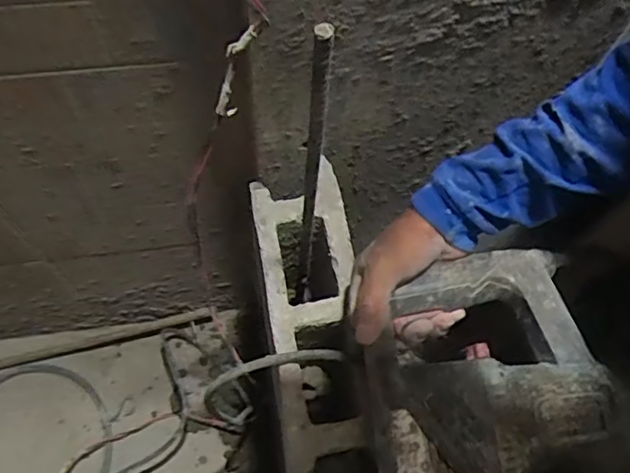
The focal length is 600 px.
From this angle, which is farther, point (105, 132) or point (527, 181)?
point (105, 132)

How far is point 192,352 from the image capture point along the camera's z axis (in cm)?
120.2

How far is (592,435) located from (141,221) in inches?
24.09

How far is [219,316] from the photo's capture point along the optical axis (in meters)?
1.204

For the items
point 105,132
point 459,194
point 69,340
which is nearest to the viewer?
point 459,194

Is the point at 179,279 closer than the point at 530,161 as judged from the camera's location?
No

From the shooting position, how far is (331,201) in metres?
0.622

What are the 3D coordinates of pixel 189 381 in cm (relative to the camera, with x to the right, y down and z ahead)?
(-24.5, 28.4, 117.0)

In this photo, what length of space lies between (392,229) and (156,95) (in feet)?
0.938

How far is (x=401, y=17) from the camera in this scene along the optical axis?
1.619 ft

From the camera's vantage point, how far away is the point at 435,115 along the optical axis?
63.6 centimetres

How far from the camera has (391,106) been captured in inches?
23.85

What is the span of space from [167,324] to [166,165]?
0.555m

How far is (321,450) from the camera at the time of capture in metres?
0.521

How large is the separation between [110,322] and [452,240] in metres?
0.879

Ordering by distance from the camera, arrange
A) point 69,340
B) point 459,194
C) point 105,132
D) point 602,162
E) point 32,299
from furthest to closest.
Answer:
1. point 69,340
2. point 32,299
3. point 105,132
4. point 459,194
5. point 602,162

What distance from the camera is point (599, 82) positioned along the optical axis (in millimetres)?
398

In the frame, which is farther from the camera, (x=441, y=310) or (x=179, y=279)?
(x=179, y=279)

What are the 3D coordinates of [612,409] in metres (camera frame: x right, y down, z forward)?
(0.219, 0.127, 0.438)

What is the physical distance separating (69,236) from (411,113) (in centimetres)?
51.1

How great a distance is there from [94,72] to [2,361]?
0.829m

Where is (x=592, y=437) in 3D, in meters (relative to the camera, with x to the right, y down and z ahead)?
(0.200, 0.144, 0.428)

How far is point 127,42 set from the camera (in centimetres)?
52.5
